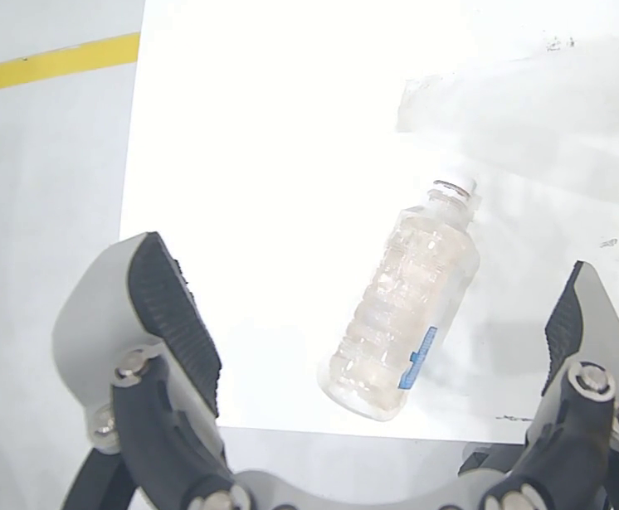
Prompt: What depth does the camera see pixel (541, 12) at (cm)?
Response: 30.2

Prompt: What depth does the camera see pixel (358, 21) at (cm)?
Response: 35.6

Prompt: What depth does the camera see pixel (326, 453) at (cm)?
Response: 87.0

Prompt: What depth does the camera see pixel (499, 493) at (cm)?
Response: 6.0

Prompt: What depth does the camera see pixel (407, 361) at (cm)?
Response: 25.8

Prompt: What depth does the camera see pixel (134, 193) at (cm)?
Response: 41.1

